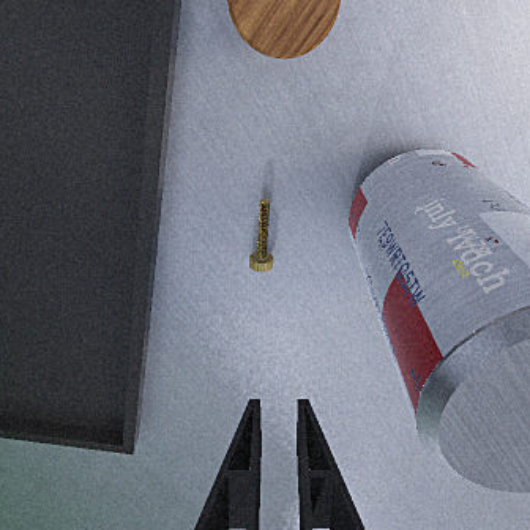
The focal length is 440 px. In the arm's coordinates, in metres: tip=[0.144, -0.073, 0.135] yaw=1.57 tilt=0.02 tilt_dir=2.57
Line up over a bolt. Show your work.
Bolt: pixel (262, 234)
Where the gripper would land: (275, 225)
Offset right in the image ≈ -0.007 m
Offset up in the image ≈ 0.000 m
Image right, in the arm's axes = (cos(yaw), sin(yaw)) = (cos(1.57), sin(1.57)) = (0.001, 1.000)
Image up, in the arm's axes = (-sin(yaw), cos(yaw)) = (-1.000, 0.001)
Move = offset right * image right + offset up * image up = -0.007 * (0.001, 1.000) + 0.000 * (-1.000, 0.001) = (0.000, -0.007) m
Goal = tip + move = (0.144, -0.073) + (0.000, -0.007) = (0.144, -0.080) m
Distance to move = sqrt(0.000^2 + (-0.007)^2) = 0.007 m
Lined up before the move (within 0.02 m)? 0.007 < 0.02, so yes
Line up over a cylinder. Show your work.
Cylinder: pixel (284, 5)
Where the gripper would land: (275, 225)
Offset right in the image ≈ 0.003 m
Offset up in the image ≈ 0.095 m
Image right, in the arm's axes = (cos(yaw), sin(yaw)) = (cos(1.57), sin(1.57)) = (0.001, 1.000)
Image up, in the arm's axes = (-sin(yaw), cos(yaw)) = (-1.000, 0.001)
Move = offset right * image right + offset up * image up = 0.003 * (0.001, 1.000) + 0.095 * (-1.000, 0.001) = (-0.095, 0.003) m
Goal = tip + move = (0.144, -0.073) + (-0.095, 0.003) = (0.049, -0.070) m
Distance to move = sqrt((-0.095)^2 + 0.003^2) = 0.095 m
Lined up before the move (within 0.02 m)? 0.095 >= 0.02, so no
